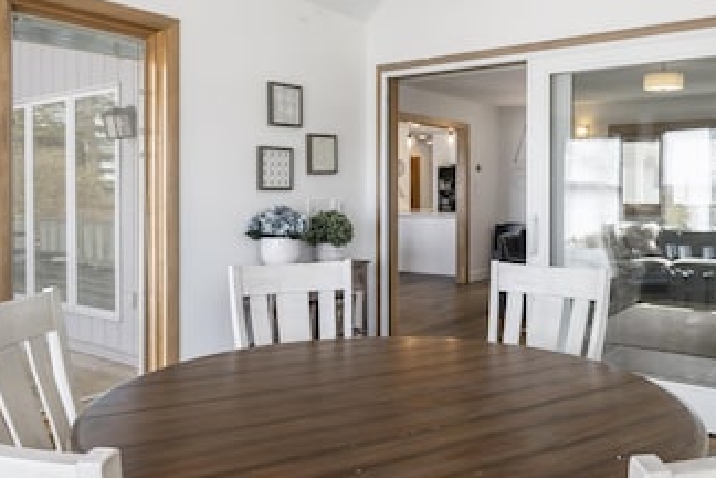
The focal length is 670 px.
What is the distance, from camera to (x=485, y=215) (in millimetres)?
9192

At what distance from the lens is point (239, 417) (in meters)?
1.48

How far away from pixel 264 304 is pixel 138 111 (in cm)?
144

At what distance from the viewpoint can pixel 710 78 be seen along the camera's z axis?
3185 millimetres

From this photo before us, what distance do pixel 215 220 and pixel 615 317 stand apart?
2.25 m

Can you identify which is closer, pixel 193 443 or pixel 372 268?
pixel 193 443

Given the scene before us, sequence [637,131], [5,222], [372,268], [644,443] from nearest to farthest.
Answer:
[644,443], [5,222], [637,131], [372,268]

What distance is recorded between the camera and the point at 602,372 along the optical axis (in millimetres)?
1737

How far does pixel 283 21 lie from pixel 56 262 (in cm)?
184

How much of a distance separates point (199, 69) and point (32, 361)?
6.97 ft

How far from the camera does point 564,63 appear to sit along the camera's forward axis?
3.66 m

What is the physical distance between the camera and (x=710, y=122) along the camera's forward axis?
3.21m

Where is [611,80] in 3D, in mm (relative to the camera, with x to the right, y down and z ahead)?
(1393, -870, 3540)

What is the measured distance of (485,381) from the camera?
1700 mm

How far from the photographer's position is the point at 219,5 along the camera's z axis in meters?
3.60

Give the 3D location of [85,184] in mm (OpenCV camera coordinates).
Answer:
(-1267, -264, 3259)

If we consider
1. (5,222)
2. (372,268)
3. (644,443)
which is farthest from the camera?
(372,268)

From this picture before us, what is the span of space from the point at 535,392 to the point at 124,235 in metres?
2.45

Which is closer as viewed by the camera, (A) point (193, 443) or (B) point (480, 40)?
(A) point (193, 443)

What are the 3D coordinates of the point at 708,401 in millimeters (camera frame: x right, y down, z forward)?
(1769, 812, 3325)

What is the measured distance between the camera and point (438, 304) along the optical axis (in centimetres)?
716

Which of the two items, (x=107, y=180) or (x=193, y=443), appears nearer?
(x=193, y=443)

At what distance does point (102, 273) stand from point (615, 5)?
2948 mm
